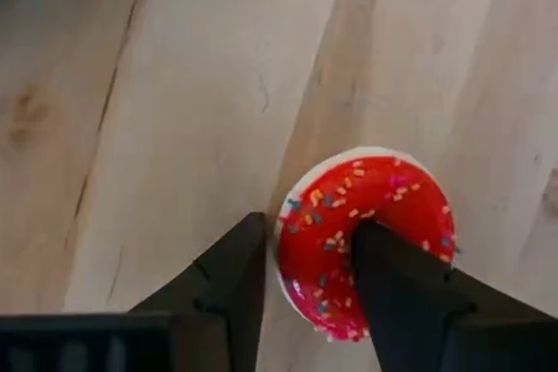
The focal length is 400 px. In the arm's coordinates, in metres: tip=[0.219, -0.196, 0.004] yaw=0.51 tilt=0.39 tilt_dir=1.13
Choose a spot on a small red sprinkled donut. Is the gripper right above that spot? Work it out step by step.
Small red sprinkled donut: pixel (371, 202)
Spot straight below the gripper: (312, 233)
Offset right in the image ≈ 0.012 m
Offset up in the image ≈ 0.009 m
Image right, in the arm's axes = (cos(yaw), sin(yaw)) = (cos(0.51), sin(0.51)) = (0.873, 0.488)
Image up, in the arm's axes = (-sin(yaw), cos(yaw)) = (-0.488, 0.873)
Move = offset right * image right + offset up * image up = 0.012 * (0.873, 0.488) + 0.009 * (-0.488, 0.873) = (0.006, 0.014) m
New position = tip + move = (0.219, -0.196) + (0.006, 0.014) = (0.225, -0.182) m
Distance to move = sqrt(0.006^2 + 0.014^2) = 0.015 m
Lined up (within 0.02 m)? 0.015 < 0.02, so yes
